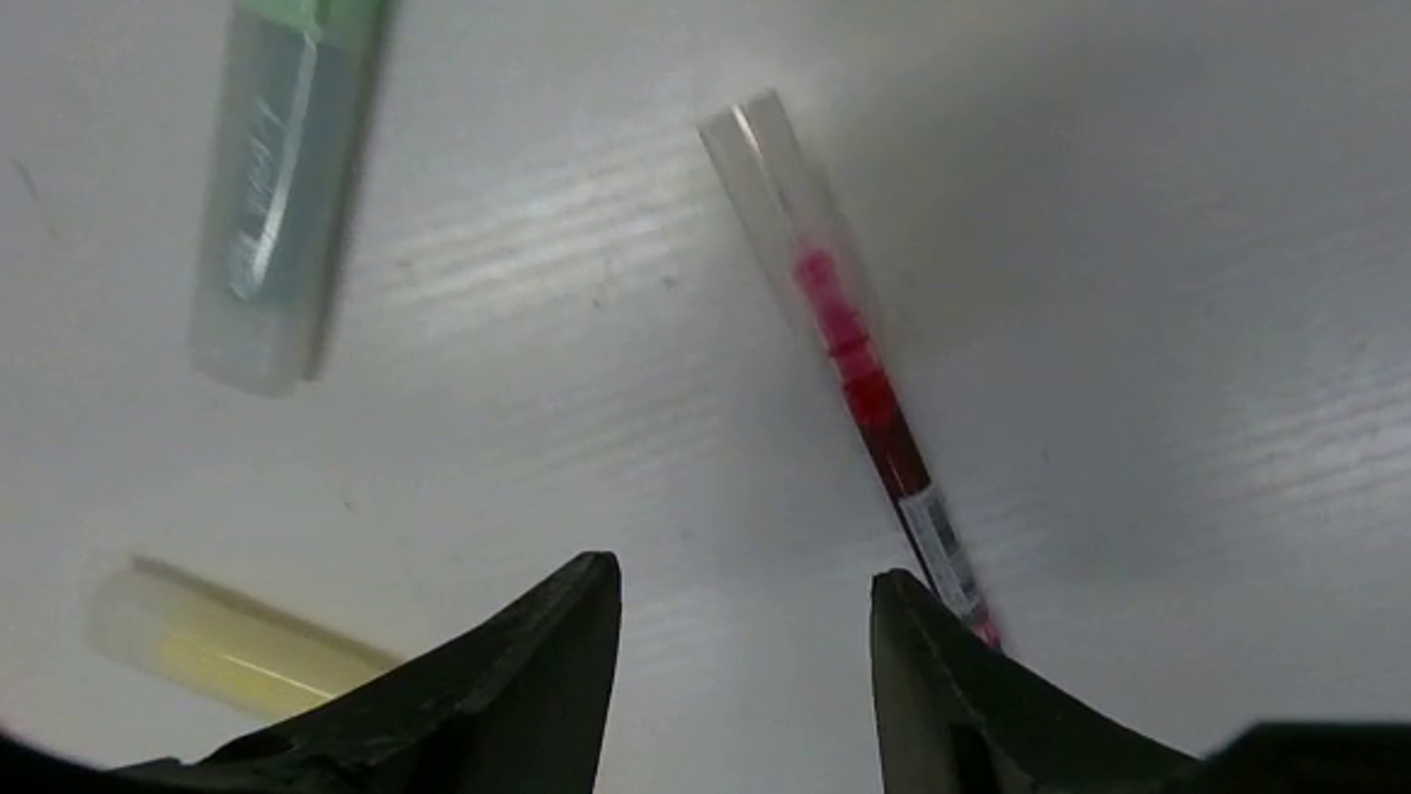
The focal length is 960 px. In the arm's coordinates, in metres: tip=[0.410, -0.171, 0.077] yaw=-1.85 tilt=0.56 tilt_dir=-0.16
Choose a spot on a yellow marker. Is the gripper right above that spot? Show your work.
Yellow marker: pixel (163, 622)
Where the gripper would land: (770, 463)
Error right in the image ~ -0.147 m
Error up in the image ~ -0.044 m
Image right, in the arm's axes = (cos(yaw), sin(yaw)) = (cos(-1.85), sin(-1.85)) = (-0.276, -0.961)
Image up, in the arm's axes = (-sin(yaw), cos(yaw)) = (0.961, -0.276)
Move = error right * image right + error up * image up = -0.147 * (-0.276, -0.961) + (-0.044) * (0.961, -0.276) = (-0.002, 0.153) m
Goal = tip + move = (0.410, -0.171) + (-0.002, 0.153) = (0.408, -0.018) m
Length of the move = sqrt((-0.002)**2 + 0.153**2) = 0.153 m
Lined up (within 0.02 m)? 0.153 >= 0.02, so no
